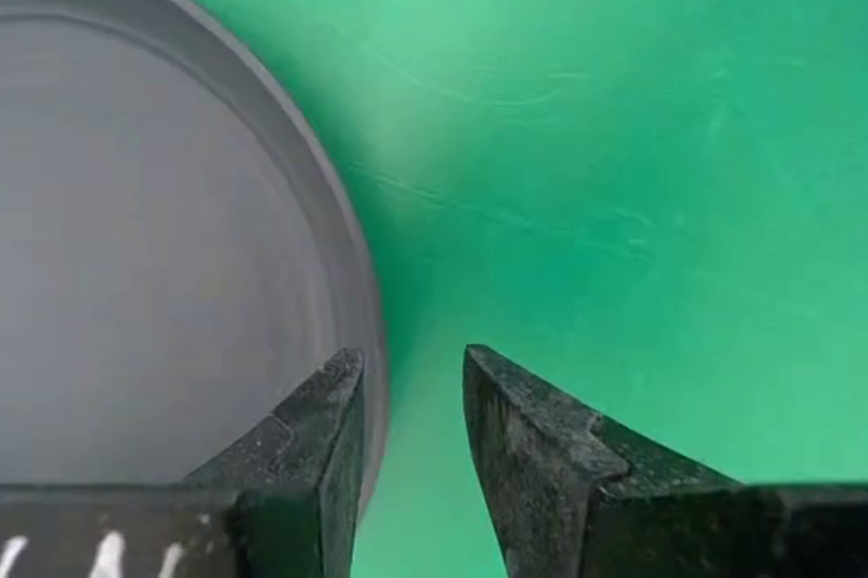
- How much does the wrist need to advance for the fingertips to be even with the dark grey plate near (95, 282)?
- 0.041m from the fingertips.
- From the hand camera, give the dark grey plate near (95, 282)'s vertical offset from the gripper centerline.
- Moving 0.004m up aligns it.
- Could you work out how far sideways the hand has to go to line up with the dark grey plate near (95, 282)?
- I'd say 0.082m left.
